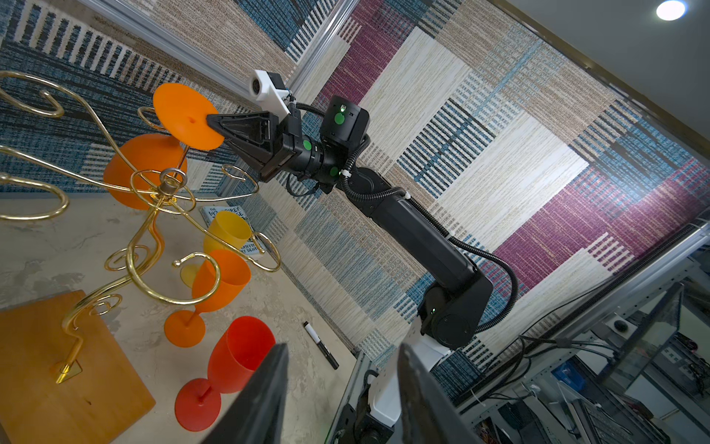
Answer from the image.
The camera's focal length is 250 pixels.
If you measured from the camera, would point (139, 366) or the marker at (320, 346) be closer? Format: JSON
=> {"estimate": "point (139, 366)"}
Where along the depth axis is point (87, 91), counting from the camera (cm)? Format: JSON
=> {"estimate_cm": 45}
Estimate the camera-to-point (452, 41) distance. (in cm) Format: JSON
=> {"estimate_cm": 68}
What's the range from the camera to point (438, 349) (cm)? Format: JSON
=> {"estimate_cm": 41}
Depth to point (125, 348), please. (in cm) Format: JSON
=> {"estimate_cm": 40}
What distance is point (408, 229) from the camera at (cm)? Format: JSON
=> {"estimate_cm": 39}
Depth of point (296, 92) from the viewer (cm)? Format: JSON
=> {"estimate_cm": 84}
